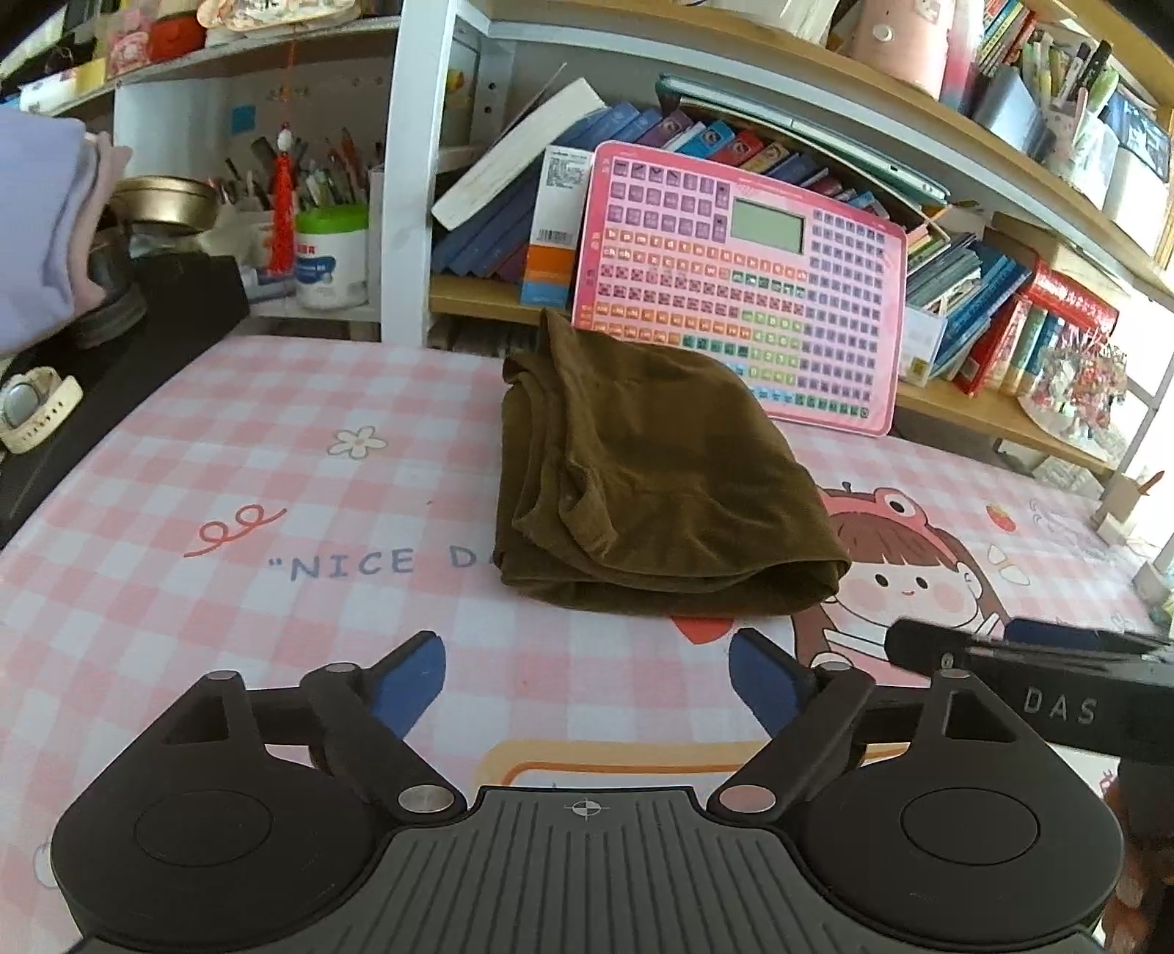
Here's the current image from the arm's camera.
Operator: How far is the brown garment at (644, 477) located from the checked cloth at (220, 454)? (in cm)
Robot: Best guess: 26.9 cm.
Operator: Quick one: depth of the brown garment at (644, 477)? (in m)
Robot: Close to 0.281 m.
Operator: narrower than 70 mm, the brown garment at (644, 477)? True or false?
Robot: false
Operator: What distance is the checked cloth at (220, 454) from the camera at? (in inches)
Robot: It's about 11.7 in away.
